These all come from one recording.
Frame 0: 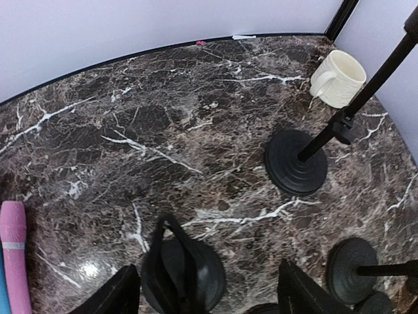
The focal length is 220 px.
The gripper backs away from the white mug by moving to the left.
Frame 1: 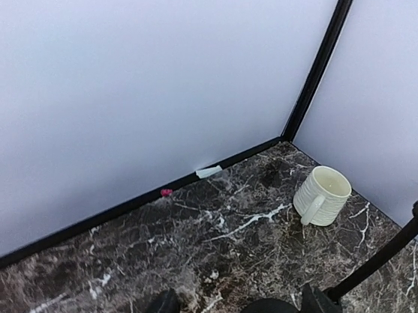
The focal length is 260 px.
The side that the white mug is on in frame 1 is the right.
